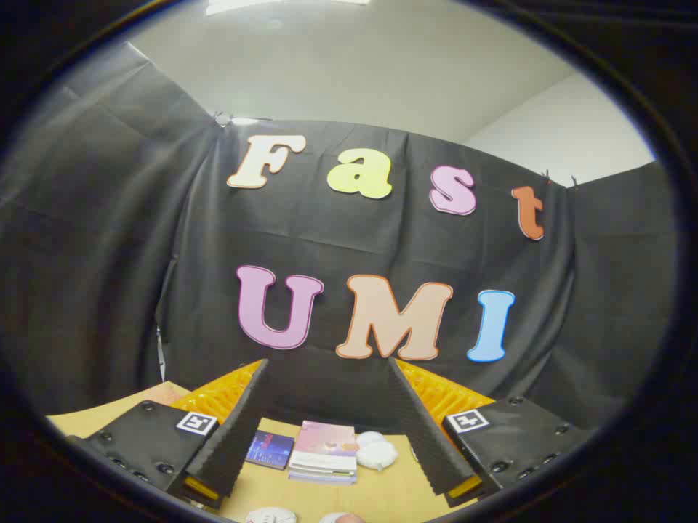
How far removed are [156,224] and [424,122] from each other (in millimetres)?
2031

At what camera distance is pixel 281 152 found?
86.9cm

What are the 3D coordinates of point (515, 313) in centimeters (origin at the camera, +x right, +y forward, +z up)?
(63.0, 72.1, -21.5)

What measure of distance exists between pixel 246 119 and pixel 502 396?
1.874m

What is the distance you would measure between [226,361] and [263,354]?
16.3 centimetres

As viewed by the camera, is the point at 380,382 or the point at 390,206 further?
the point at 390,206

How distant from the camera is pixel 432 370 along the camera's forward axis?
0.697 m

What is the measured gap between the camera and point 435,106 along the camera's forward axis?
4.577 ft

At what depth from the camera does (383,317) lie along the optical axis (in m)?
0.727

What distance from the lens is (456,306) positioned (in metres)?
0.734

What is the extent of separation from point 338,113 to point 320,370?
198.6cm

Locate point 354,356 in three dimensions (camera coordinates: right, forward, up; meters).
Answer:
(0.020, 0.709, -0.348)

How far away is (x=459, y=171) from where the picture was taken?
0.831 metres

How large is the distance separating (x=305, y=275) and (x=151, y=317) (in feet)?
2.257

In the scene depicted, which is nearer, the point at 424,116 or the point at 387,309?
the point at 387,309

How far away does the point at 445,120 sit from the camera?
1535mm

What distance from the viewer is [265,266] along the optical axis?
785 mm

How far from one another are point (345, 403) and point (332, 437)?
0.202m

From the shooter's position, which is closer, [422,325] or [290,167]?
[422,325]

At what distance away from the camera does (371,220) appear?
2.618 ft

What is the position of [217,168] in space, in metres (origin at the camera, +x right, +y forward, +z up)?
(-0.569, 0.854, 0.478)
